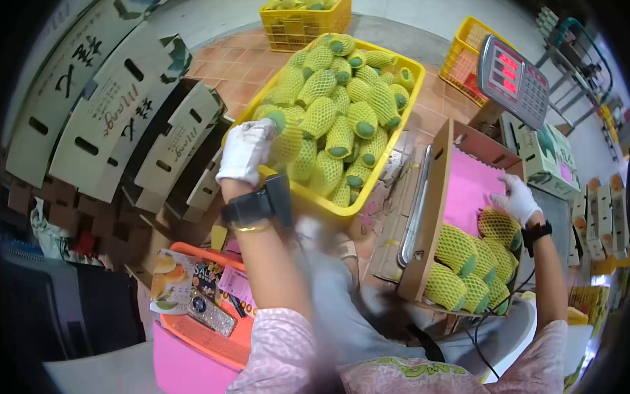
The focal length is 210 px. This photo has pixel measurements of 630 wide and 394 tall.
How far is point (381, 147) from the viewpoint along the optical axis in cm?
49.3

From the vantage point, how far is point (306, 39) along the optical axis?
33.89 inches

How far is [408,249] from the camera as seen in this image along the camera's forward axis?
43.3 centimetres

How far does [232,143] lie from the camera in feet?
0.799

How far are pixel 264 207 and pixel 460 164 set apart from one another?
0.514 m

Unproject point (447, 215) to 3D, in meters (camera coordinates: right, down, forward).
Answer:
(0.328, 0.045, 0.453)

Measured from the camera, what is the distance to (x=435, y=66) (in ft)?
2.971

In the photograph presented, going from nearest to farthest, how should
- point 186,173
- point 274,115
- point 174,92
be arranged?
point 274,115 → point 174,92 → point 186,173

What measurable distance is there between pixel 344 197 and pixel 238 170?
0.345m

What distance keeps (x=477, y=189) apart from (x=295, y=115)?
519 millimetres

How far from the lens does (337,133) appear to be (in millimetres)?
491

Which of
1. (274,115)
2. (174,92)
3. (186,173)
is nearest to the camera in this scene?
(274,115)

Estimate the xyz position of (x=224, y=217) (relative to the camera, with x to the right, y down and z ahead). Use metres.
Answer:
(-0.110, 0.025, 0.242)

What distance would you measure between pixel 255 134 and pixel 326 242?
1.620ft

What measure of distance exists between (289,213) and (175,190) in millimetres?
552

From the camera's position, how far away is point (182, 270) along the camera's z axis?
513 mm

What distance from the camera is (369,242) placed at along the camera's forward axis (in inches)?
27.56

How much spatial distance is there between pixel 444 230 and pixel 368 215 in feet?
1.198

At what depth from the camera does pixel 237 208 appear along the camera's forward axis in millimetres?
242

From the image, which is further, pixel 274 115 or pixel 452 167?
pixel 452 167

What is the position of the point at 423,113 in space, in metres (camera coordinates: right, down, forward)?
(0.493, -0.382, 0.822)
